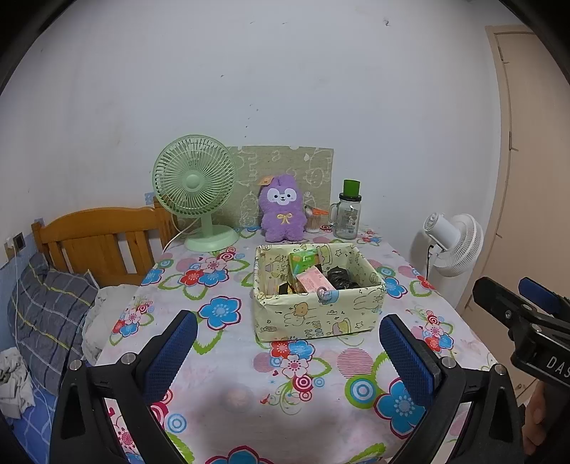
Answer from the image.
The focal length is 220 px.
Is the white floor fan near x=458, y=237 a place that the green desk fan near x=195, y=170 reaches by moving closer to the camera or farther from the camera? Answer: farther
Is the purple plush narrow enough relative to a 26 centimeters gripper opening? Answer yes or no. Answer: yes
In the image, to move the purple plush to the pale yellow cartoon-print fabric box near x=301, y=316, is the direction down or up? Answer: down
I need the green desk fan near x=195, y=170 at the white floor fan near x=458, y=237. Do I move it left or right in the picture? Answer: right
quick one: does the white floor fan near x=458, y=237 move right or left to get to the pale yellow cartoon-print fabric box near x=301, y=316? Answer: left
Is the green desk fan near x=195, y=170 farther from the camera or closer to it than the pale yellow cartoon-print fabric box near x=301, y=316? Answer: farther
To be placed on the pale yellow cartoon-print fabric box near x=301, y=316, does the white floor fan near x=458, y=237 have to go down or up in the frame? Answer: down
